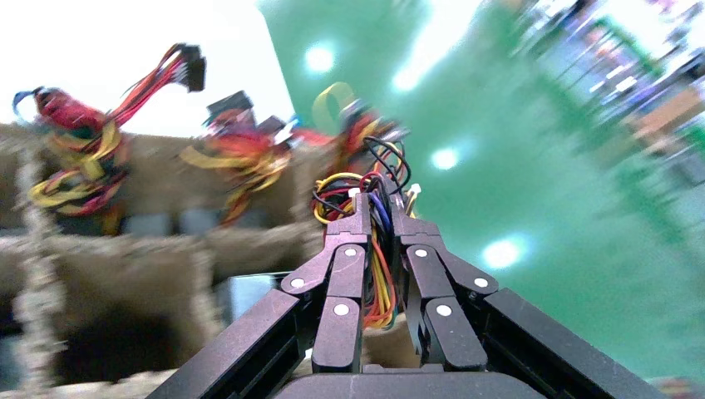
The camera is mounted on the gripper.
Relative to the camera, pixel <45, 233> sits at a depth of 0.226 metres.
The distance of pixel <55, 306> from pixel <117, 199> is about 0.114 metres.
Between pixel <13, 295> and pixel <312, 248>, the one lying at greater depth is pixel <312, 248>.
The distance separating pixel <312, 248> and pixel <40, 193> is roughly 0.195 metres.
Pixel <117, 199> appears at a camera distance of 0.307 metres.
